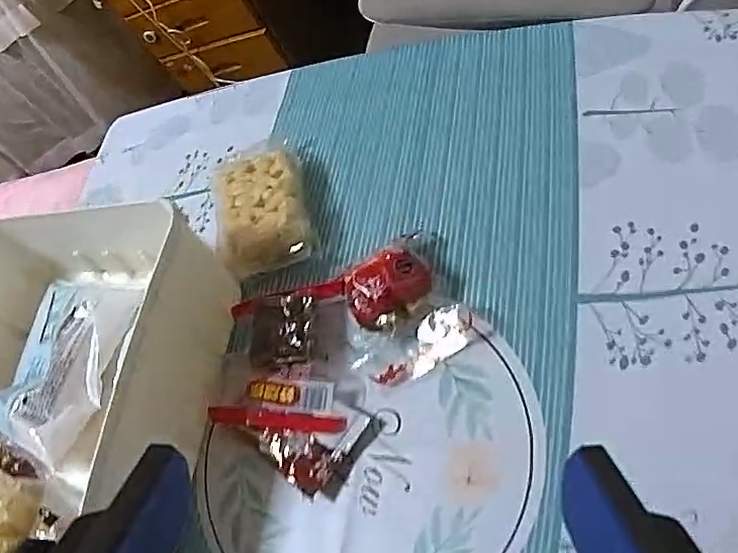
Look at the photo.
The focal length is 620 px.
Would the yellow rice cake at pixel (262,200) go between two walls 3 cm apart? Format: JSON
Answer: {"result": false}
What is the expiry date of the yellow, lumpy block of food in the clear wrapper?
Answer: I can't tell its expiry date, because no readable date shows in the photo.
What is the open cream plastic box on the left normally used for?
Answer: It is normally used for holding and storing small items.
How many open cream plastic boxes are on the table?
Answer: One.
